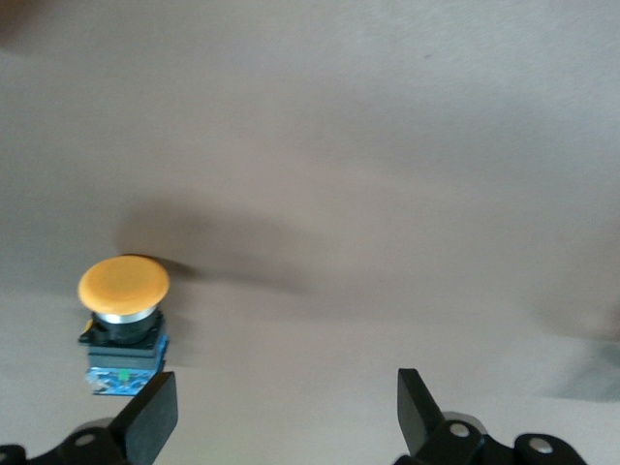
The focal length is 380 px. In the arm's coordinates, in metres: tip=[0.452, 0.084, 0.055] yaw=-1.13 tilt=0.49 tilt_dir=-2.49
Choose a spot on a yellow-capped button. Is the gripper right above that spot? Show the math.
Yellow-capped button: pixel (123, 285)
Where the gripper would land: (281, 285)
Offset right in the picture ≈ -0.075 m
Offset up in the picture ≈ 0.026 m
Picture right, in the arm's axes = (cos(yaw), sin(yaw)) = (cos(-1.13), sin(-1.13)) = (0.427, -0.904)
Picture up, in the arm's axes = (-sin(yaw), cos(yaw)) = (0.904, 0.427)
Move = offset right · picture right + offset up · picture up = -0.075 · (0.427, -0.904) + 0.026 · (0.904, 0.427) = (-0.009, 0.079) m
Target = tip + move = (0.452, 0.084) + (-0.009, 0.079) = (0.443, 0.163) m
Length of the move = √((-0.009)² + 0.079²) = 0.080 m
Lined up (within 0.02 m)? 0.080 ≥ 0.02, so no
